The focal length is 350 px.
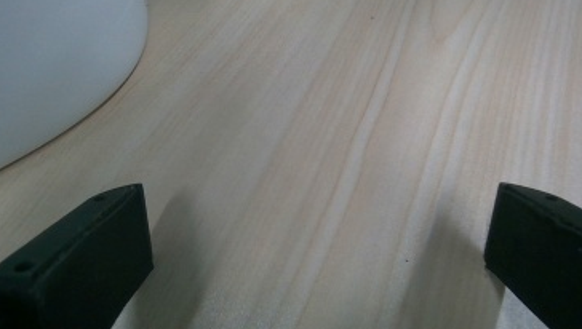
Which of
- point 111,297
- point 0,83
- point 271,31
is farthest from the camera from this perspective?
point 271,31

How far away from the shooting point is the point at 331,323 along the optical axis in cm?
8.9

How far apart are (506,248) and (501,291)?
26mm

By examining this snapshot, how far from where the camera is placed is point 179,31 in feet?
0.457

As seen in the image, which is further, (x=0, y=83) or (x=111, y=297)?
(x=0, y=83)

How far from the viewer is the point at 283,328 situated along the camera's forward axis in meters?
0.088

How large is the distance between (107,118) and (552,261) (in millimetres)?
128

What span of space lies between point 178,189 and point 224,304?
3.7 cm

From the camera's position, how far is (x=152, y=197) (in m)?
0.104

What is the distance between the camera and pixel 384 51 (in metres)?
0.137

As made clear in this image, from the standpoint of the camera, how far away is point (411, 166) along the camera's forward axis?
0.368ft

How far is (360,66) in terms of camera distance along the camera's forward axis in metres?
0.133

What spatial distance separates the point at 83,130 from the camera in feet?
0.377

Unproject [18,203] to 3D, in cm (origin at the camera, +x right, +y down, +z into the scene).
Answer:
(-8.3, 1.2, 10.1)

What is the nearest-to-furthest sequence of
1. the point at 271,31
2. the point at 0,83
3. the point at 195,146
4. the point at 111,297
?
1. the point at 111,297
2. the point at 0,83
3. the point at 195,146
4. the point at 271,31

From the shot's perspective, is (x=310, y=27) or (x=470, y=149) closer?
(x=470, y=149)

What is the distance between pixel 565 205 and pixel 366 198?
49 mm

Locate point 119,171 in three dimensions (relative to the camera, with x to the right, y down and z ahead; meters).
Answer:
(-0.054, 0.002, 0.108)

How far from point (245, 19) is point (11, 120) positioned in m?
0.090

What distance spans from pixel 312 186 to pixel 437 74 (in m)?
0.067

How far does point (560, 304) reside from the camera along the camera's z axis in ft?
0.208

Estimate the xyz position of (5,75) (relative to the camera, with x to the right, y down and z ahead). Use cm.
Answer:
(-7.4, -2.3, 8.8)
